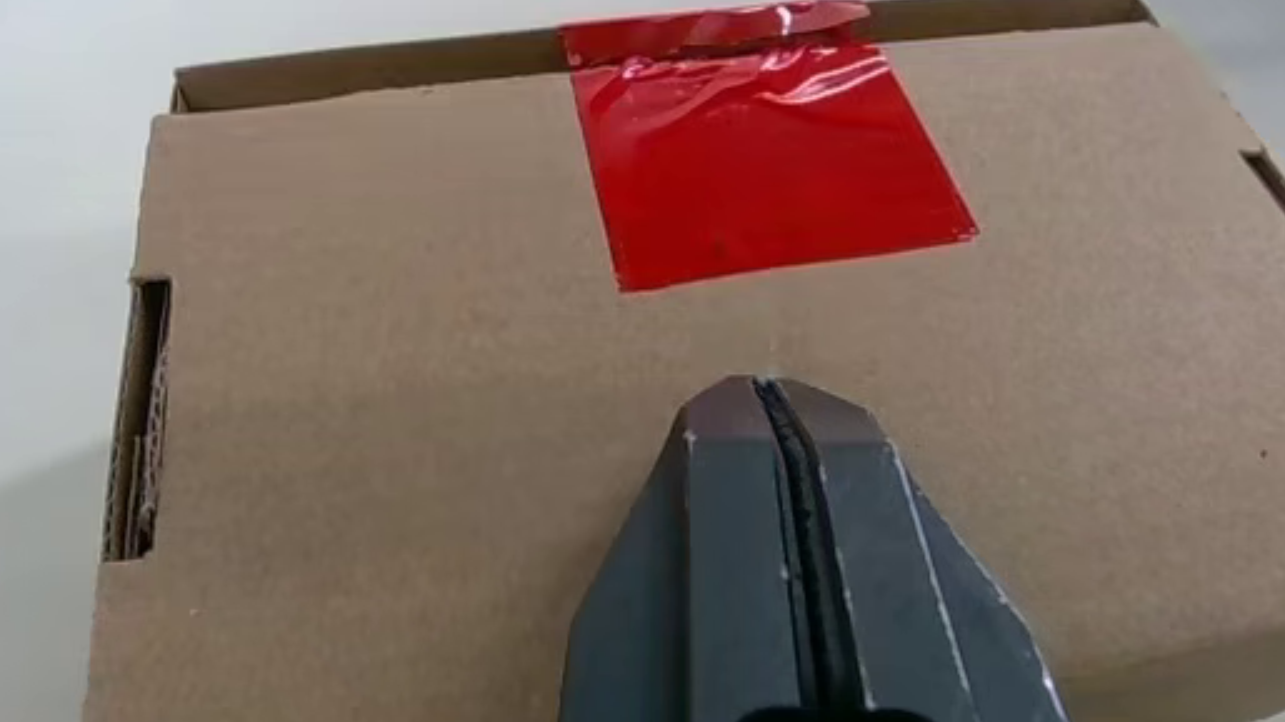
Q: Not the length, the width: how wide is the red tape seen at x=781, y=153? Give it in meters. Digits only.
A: 0.044
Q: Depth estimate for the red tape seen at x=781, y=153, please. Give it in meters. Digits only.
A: 0.126
